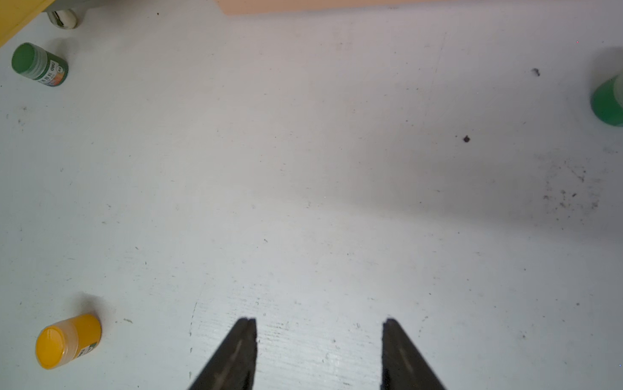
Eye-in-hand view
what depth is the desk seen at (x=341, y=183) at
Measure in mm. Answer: I'd estimate 242 mm.
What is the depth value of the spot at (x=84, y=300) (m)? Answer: It's 0.290 m away.
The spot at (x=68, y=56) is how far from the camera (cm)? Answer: Somewhere near 32.1 cm.
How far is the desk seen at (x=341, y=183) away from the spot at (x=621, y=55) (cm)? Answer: The distance is about 22.3 cm.
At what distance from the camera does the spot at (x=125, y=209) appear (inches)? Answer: 11.3 in, roughly.
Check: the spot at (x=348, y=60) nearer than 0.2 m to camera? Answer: no
